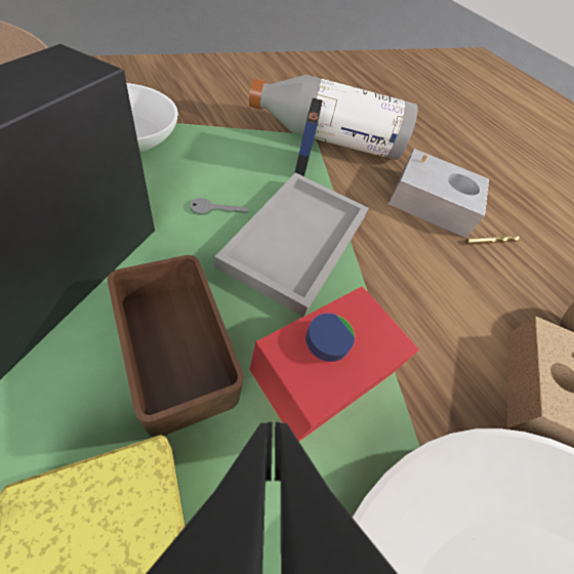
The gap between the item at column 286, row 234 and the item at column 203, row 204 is 13 mm.
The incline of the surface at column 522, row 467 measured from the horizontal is 25 deg.
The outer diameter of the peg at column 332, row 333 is 28 mm.
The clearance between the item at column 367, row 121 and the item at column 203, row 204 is 136 mm.
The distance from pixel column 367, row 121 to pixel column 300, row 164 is 94 mm.
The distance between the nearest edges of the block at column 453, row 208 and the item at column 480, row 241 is 5 mm.
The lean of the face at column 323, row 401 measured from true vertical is 90 deg.
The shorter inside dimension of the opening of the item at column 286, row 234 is 71 mm.
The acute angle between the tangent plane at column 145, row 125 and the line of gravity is 89 deg.
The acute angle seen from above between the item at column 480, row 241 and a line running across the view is 13 deg.
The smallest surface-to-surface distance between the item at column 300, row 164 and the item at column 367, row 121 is 13 mm.
